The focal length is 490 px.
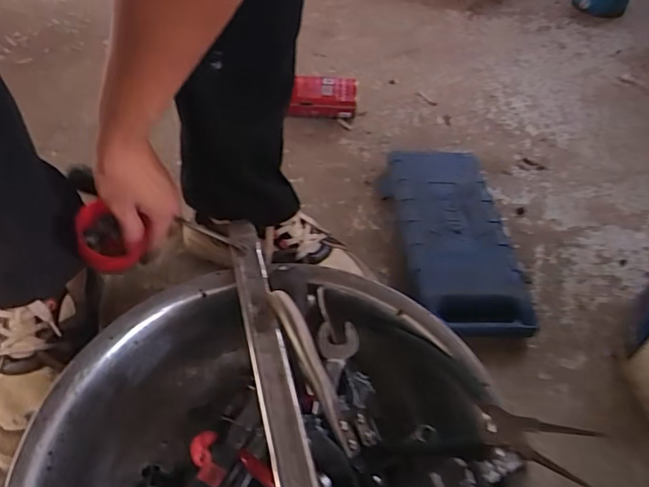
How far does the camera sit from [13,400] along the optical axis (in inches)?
17.28

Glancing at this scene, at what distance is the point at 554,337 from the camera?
1.885 feet

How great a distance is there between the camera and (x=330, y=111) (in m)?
0.819

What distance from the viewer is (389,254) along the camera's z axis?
647 mm

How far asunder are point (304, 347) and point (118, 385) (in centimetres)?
16.7

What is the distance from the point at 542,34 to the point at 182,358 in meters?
1.077

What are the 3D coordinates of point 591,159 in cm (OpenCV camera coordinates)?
(46.3, -14.6, 83.9)

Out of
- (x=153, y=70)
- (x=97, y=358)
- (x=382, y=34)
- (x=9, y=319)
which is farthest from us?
(x=382, y=34)

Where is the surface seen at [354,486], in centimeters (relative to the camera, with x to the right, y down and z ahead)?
(2.4, 19.4, 39.0)

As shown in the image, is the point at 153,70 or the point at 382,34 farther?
the point at 382,34

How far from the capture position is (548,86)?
0.981 m

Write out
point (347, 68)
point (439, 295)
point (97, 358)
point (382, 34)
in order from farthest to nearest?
point (382, 34) → point (347, 68) → point (439, 295) → point (97, 358)

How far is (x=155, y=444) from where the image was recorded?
0.471m

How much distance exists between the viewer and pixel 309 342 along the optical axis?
42.4 cm

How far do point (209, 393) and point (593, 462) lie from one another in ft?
1.287

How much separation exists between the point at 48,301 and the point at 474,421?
1.324ft

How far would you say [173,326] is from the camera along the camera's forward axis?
0.467m

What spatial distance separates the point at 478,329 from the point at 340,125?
0.436 metres

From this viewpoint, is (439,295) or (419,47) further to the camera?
(419,47)

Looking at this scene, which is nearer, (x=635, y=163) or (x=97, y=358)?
(x=97, y=358)

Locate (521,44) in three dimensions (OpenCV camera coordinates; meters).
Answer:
(0.451, -0.455, 1.110)

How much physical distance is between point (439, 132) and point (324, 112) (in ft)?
0.691

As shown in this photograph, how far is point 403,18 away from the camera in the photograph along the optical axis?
118.1 cm
